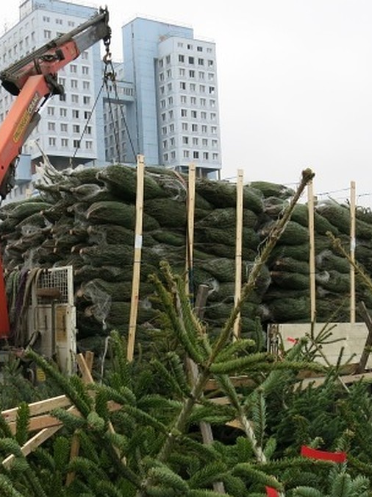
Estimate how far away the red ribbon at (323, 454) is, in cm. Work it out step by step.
Edge pixels: (300, 451), (347, 458)
Actual size ≈ 14.2 cm
Size in the image = √((347 - 300)² + (458 - 451)²) = 48 px
Focal length ≈ 750 px
Depth = focal length · actual size / size in the image = 750 · 14.2 / 48 = 221.9 cm
